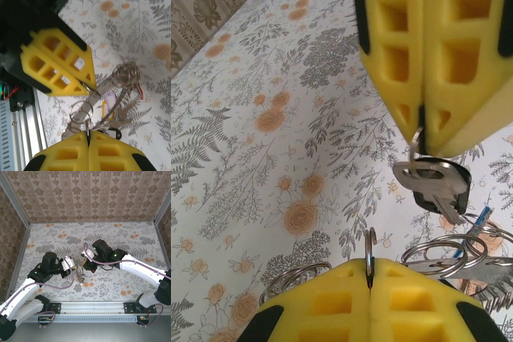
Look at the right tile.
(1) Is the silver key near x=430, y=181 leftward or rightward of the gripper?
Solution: right
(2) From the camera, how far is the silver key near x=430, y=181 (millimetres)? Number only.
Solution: 99
